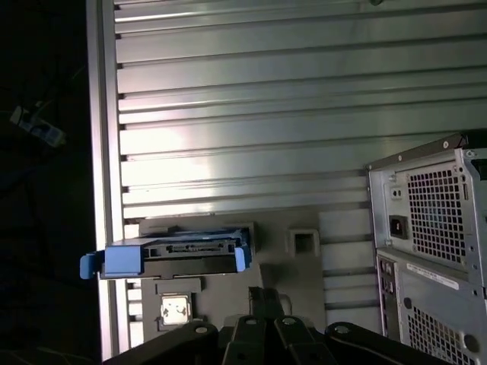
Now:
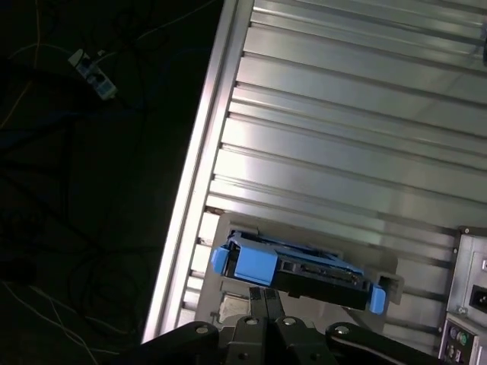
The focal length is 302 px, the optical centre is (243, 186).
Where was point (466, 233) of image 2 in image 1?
[371, 169]
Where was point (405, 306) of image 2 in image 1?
[343, 255]
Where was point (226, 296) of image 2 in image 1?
[163, 298]
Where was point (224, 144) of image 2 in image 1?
[127, 156]
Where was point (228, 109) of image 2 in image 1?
[119, 122]
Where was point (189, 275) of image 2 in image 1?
[128, 289]
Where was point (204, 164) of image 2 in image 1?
[112, 180]
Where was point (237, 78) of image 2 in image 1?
[120, 91]
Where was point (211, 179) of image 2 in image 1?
[123, 192]
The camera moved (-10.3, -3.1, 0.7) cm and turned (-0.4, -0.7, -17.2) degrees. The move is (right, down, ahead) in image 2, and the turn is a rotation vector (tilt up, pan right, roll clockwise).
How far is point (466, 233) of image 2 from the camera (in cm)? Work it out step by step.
Match in image 1: (371, 169)
Lens distortion: small
Corrected for the turn = (371, 169) rotated by (0.4, 0.7, 17.2) degrees = (375, 206)
Parallax in x = 375 - 466 = -91 px
Pixels from centre = 375 - 243 = 132 px
Depth = (focal length * move right - pixels from centre * move ahead) / parallax = (302 * (-10.3) - 132 * 0.7) / (-91) = (-3110.6 - 92.4) / (-91) = -3203 / (-91) = 35.2 cm
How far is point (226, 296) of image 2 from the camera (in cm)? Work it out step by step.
Match in image 1: (163, 298)
Lens distortion: small
Corrected for the turn = (163, 298) rotated by (0.4, 0.7, 17.2) degrees = (138, 267)
Parallax in x = 138 - 226 = -88 px
Pixels from centre = 138 - 243 = -105 px
Depth = (focal length * move right - pixels from centre * move ahead) / parallax = (302 * (-10.3) - (-105) * 0.7) / (-88) = (-3110.6 - (-73.5)) / (-88) = -3037.1 / (-88) = 34.5 cm
